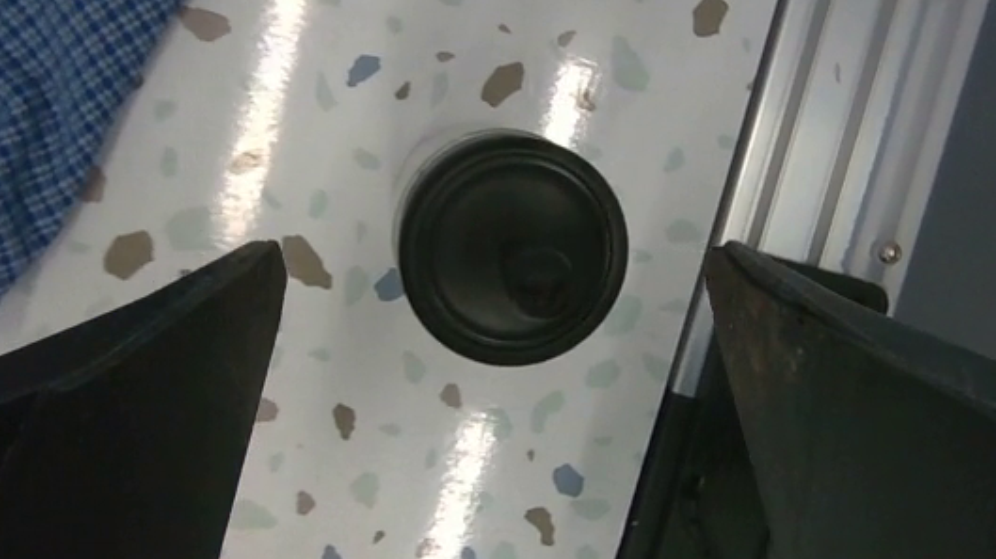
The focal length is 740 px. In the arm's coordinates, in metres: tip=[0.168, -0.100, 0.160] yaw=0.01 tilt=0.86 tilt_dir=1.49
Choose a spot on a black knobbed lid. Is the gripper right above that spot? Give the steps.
Black knobbed lid: pixel (513, 238)
Spot straight below the gripper: (479, 239)
Offset right in the image ≈ 0.008 m
Offset up in the image ≈ 0.000 m
Image right, in the arm's axes = (cos(yaw), sin(yaw)) = (cos(0.01), sin(0.01)) = (1.000, 0.010)
Image up, in the arm's axes = (-sin(yaw), cos(yaw)) = (-0.010, 1.000)
Move = offset right · image right + offset up · image up = 0.008 · (1.000, 0.010) + 0.000 · (-0.010, 1.000) = (0.008, 0.000) m
New position = tip + move = (0.168, -0.100) + (0.008, 0.000) = (0.176, -0.100) m
Length of the move = √(0.008² + 0.000²) = 0.008 m
Lined up (within 0.02 m)? 0.008 < 0.02, so yes
